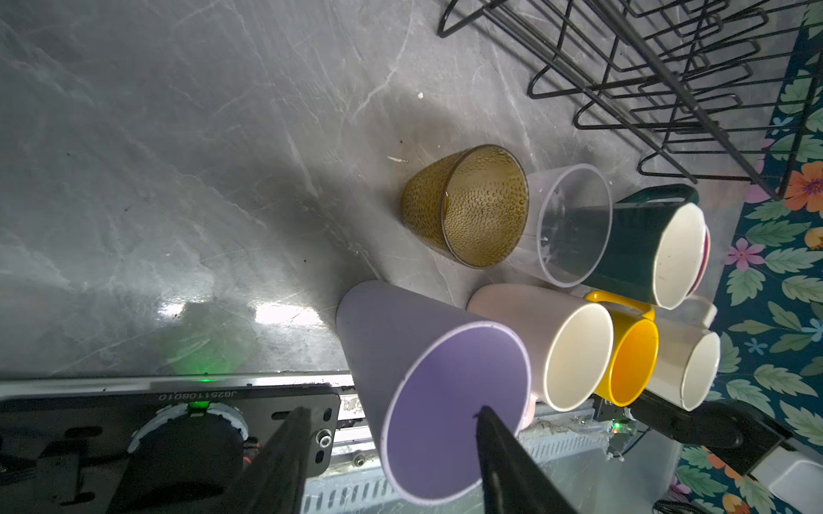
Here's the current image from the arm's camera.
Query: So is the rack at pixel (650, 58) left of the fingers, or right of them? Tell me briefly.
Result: The rack at pixel (650, 58) lies to the gripper's right.
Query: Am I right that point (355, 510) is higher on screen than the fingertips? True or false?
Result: False.
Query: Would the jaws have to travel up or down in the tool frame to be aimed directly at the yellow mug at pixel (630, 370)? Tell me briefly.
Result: Move down.
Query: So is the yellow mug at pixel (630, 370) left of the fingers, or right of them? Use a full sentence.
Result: Relative to my fingers, the yellow mug at pixel (630, 370) is on my right.
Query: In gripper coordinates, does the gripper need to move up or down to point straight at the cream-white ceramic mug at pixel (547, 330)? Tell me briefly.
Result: You'd move down.
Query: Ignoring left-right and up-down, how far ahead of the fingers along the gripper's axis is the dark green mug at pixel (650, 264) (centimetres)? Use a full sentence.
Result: The fingertips would come level with the dark green mug at pixel (650, 264) after a forward move of 13.6 centimetres.
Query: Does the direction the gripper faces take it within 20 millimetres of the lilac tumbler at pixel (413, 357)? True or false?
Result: true
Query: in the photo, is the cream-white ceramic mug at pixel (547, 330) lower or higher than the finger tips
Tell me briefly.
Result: In the photo, the cream-white ceramic mug at pixel (547, 330) appears higher than the finger tips.
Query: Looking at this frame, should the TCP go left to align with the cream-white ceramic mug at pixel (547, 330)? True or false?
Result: false
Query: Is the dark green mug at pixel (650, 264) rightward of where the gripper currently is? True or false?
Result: true
